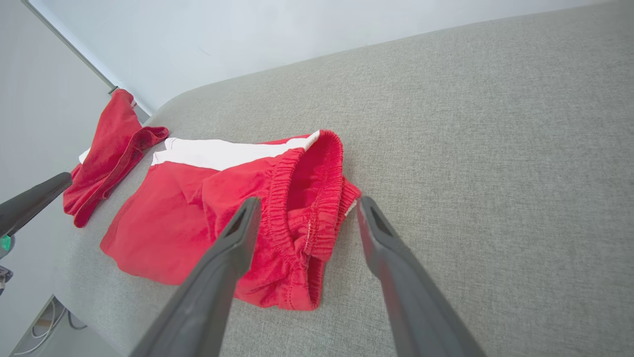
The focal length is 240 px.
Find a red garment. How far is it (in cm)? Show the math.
Position in the image: (122, 139)
Endpoints: (63, 198), (137, 118)
Size in pixels = sqrt((137 - 63)**2 + (198 - 118)**2) = 109 px
True size ~ 18.6 cm
Distance from the camera = focal length * true size / size in pixels = 240 * 18.6 / 109 = 41.0 cm
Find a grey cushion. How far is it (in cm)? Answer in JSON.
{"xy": [476, 112], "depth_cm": 19.8}
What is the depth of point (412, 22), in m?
0.45
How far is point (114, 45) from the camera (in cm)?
75.6
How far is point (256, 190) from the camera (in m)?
0.19
